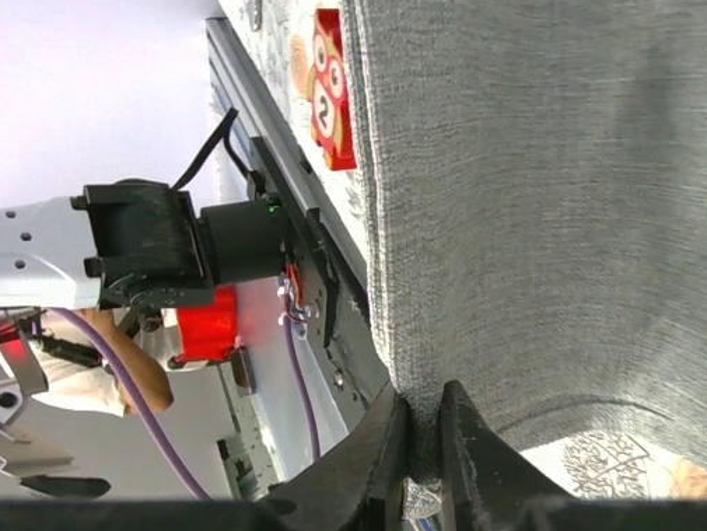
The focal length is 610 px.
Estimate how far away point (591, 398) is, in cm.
18.1
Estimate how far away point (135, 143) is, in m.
0.69
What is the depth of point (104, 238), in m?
0.41
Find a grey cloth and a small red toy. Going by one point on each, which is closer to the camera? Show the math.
Grey cloth: at (688, 157), depth ≈ 15.2 cm
Small red toy: at (325, 76), depth ≈ 30.0 cm
Depths: 15.2 < 30.0
Closer: grey cloth
